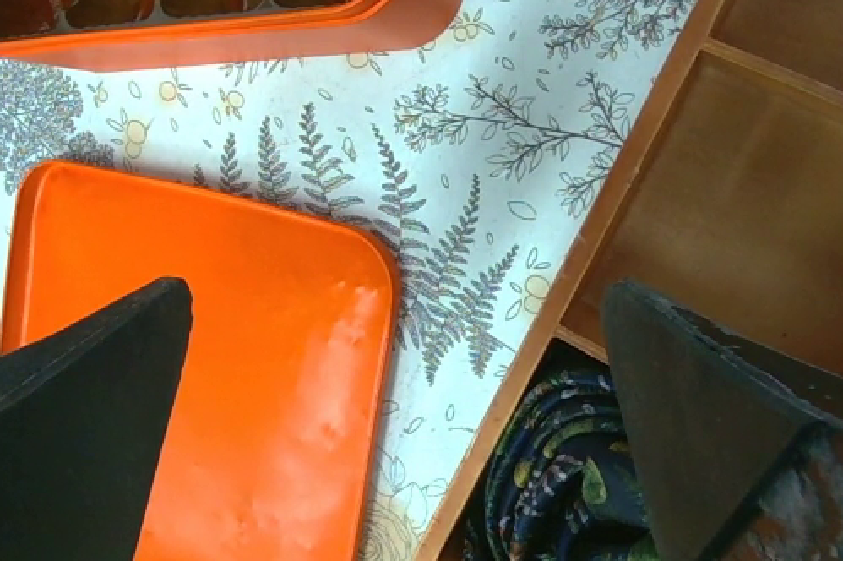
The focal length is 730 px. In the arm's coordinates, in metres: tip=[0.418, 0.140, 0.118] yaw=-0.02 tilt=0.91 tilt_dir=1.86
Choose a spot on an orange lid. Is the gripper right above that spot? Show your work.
Orange lid: at (259, 487)
Where the gripper would land: (519, 247)
Offset right in the picture ≈ -0.106 m
Offset up in the picture ≈ -0.099 m
Picture right, in the arm's axes = (cos(yaw), sin(yaw)) = (cos(-0.02), sin(-0.02)) = (1.000, -0.020)
Picture up, in the arm's axes = (-sin(yaw), cos(yaw)) = (0.020, 1.000)
Move = offset right * picture right + offset up * picture up = -0.106 * (1.000, -0.020) + (-0.099) * (0.020, 1.000) = (-0.108, -0.097) m
Goal = tip + move = (0.418, 0.140) + (-0.108, -0.097) = (0.310, 0.043) m
Length of the move = sqrt((-0.108)^2 + (-0.097)^2) = 0.145 m
Lined up (within 0.02 m)? 0.145 >= 0.02, so no
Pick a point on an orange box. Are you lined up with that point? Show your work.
Orange box: at (399, 14)
Where the gripper would land: (519, 247)
Offset right in the picture ≈ -0.028 m
Offset up in the picture ≈ 0.075 m
Picture right, in the arm's axes = (cos(yaw), sin(yaw)) = (cos(-0.02), sin(-0.02)) = (1.000, -0.020)
Picture up, in the arm's axes = (-sin(yaw), cos(yaw)) = (0.020, 1.000)
Move = offset right * picture right + offset up * picture up = -0.028 * (1.000, -0.020) + 0.075 * (0.020, 1.000) = (-0.026, 0.076) m
Goal = tip + move = (0.418, 0.140) + (-0.026, 0.076) = (0.392, 0.216) m
Length of the move = sqrt((-0.026)^2 + 0.076^2) = 0.080 m
Lined up (within 0.02 m)? 0.080 >= 0.02, so no
